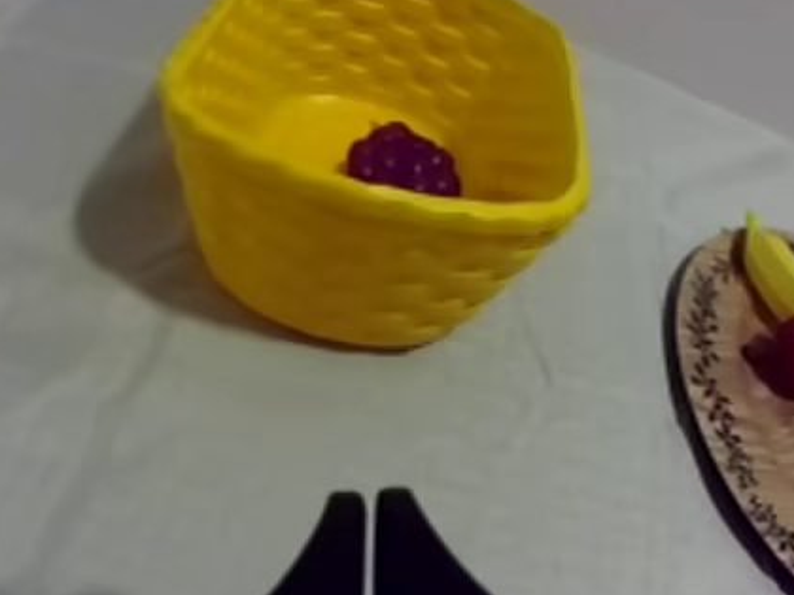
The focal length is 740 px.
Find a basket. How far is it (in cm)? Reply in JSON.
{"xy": [316, 59], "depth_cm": 45.1}
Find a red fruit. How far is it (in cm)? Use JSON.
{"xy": [396, 157], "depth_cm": 37.3}
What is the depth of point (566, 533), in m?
0.318
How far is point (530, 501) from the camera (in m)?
0.326
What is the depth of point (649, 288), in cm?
43.6
